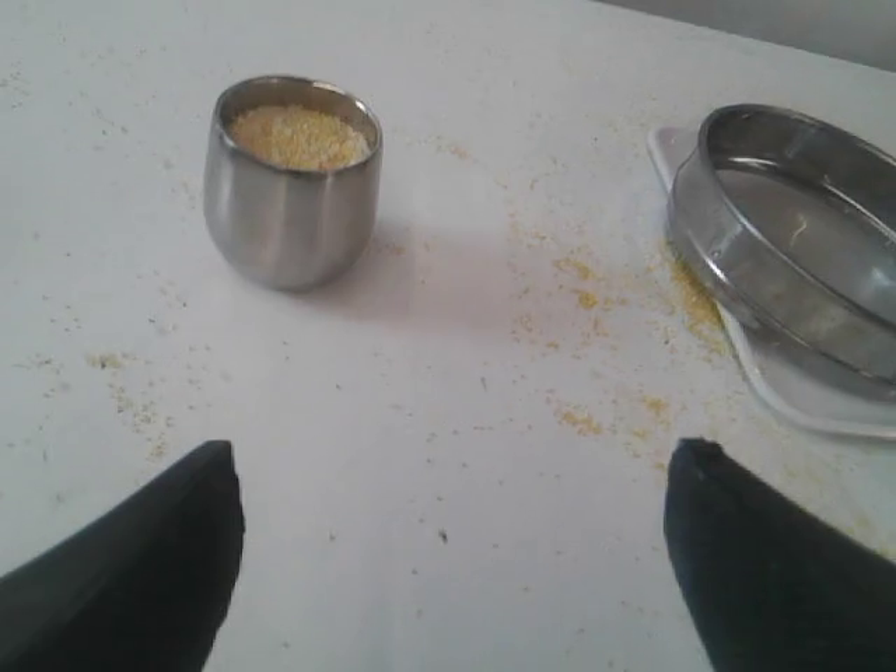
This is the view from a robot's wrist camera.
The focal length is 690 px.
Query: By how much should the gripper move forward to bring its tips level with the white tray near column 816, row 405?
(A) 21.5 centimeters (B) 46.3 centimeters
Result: (A) 21.5 centimeters
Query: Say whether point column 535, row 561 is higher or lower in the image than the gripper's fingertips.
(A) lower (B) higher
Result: (A) lower
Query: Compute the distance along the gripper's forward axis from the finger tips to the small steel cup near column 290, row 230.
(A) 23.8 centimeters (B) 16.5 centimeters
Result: (B) 16.5 centimeters
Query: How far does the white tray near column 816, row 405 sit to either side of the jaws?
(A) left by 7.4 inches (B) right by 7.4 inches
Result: (B) right by 7.4 inches
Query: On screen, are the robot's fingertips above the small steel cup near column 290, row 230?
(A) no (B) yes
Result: (A) no
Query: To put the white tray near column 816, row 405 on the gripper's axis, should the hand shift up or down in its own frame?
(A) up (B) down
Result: (B) down
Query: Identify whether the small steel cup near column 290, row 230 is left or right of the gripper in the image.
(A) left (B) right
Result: (A) left
